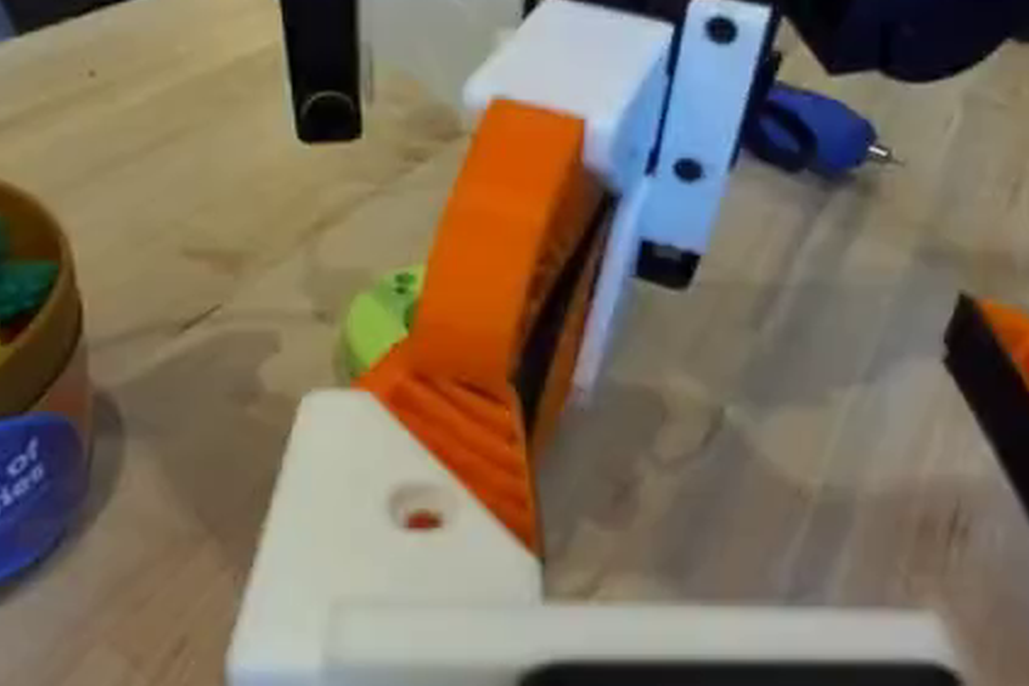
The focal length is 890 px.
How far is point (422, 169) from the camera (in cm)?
54.5
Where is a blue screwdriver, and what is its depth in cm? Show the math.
Position in the image: (813, 125)
Endpoints: (808, 168), (834, 98)
Apparent span = sqrt((834 - 808)^2 + (168 - 98)^2) = 75 px
Real span: about 4.8 cm
Depth = focal length * real span / apparent span = 890 * 4.8 / 75 = 57.0 cm
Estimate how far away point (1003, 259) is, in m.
0.541
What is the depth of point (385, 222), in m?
0.496
